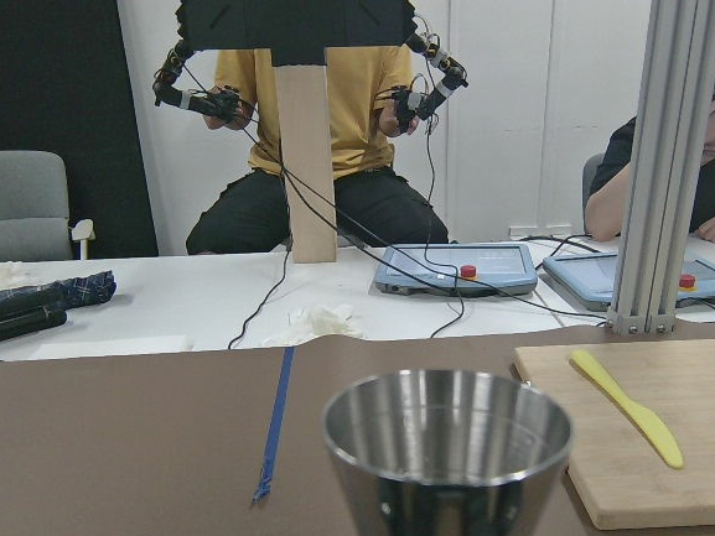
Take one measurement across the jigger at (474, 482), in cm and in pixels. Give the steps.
True size ≈ 4.1 cm
Endpoints: (340, 482), (553, 482)
Size in pixels = 553 - 340 = 213 px
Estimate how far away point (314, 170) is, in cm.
117.9
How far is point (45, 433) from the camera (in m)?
0.50
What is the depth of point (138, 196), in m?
2.27
